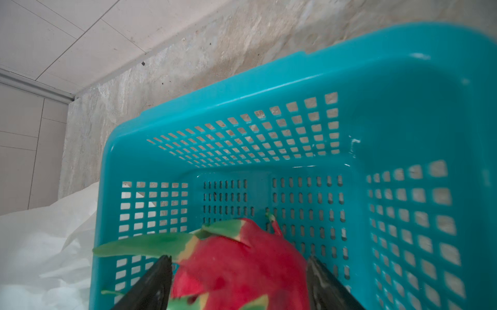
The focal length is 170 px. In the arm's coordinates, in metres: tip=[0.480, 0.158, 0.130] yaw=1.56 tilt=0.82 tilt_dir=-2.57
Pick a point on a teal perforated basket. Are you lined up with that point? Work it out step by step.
Teal perforated basket: pixel (242, 93)
Spot straight below the gripper: (287, 232)
Gap right in the picture ≈ 0.005 m, ignoring height (the point only appears left of the landing spot because of the viewpoint)
Gap up in the picture ≈ 0.091 m
Picture right, in the arm's axes = (cos(yaw), sin(yaw)) = (cos(1.56), sin(1.56)) = (0.011, 1.000)
Picture up, in the arm's axes = (-sin(yaw), cos(yaw)) = (-1.000, 0.011)
Move = gap right × picture right + gap up × picture up = 0.005 × (0.011, 1.000) + 0.091 × (-1.000, 0.011) = (-0.091, 0.006) m
New position = tip + move = (0.480, 0.158) + (-0.091, 0.006) = (0.389, 0.164) m
Length of the move = √((-0.091)² + 0.006²) = 0.091 m
Lined up (within 0.02 m)? 0.091 ≥ 0.02, so no
